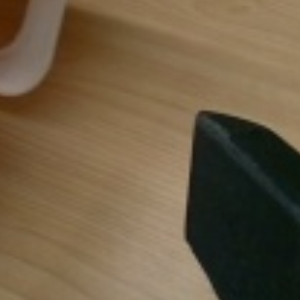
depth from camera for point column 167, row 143 29.0 cm
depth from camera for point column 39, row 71 25.6 cm
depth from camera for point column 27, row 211 27.3 cm
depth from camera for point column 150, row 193 27.5 cm
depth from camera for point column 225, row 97 30.5 cm
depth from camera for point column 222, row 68 31.5 cm
